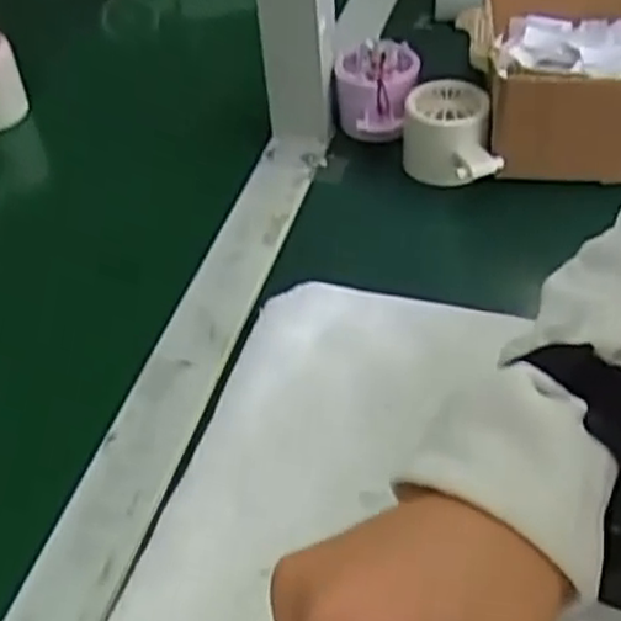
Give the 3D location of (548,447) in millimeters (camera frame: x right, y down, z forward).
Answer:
(79, 45, 285)

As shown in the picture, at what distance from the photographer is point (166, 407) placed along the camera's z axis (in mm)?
444

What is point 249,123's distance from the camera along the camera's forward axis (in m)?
0.886

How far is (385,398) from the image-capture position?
41.5cm

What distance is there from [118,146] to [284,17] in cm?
38.1

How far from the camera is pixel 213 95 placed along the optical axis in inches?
34.50

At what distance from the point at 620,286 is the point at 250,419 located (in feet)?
0.592

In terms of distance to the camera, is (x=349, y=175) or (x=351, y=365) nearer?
(x=351, y=365)

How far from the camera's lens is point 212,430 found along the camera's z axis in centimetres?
41.6

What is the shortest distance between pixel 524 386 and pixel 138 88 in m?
0.675

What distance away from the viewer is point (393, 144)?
23.69 inches

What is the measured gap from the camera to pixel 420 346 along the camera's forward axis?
43.5 cm

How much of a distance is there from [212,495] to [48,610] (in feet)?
0.270

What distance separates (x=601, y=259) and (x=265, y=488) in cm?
17.7

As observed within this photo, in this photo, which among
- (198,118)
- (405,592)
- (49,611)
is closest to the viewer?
(405,592)

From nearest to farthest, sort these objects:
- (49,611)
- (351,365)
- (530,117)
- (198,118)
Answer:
(49,611), (351,365), (530,117), (198,118)

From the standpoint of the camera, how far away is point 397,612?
240 millimetres

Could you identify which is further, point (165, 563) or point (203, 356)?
point (203, 356)

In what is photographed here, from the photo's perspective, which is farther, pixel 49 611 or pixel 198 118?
pixel 198 118

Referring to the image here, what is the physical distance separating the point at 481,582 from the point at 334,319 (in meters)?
0.233

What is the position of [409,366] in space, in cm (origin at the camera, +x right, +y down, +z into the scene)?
(4.9, 2.8, 42.6)

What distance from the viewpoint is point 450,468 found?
282mm

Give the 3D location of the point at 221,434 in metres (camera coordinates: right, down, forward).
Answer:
(-0.042, 0.059, 0.415)
